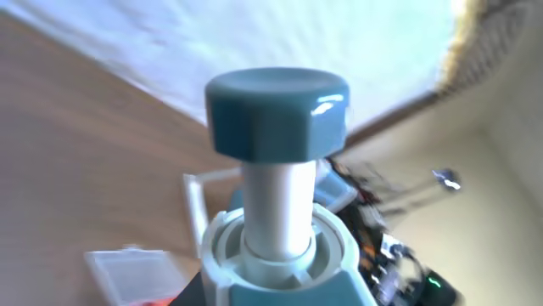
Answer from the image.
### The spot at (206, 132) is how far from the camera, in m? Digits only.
0.737

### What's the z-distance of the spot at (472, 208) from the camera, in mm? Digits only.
2175

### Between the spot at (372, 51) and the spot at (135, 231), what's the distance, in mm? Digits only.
675

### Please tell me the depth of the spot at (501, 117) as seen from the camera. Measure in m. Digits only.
1.604

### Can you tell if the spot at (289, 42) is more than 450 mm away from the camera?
Yes

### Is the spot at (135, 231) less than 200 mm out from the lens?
No

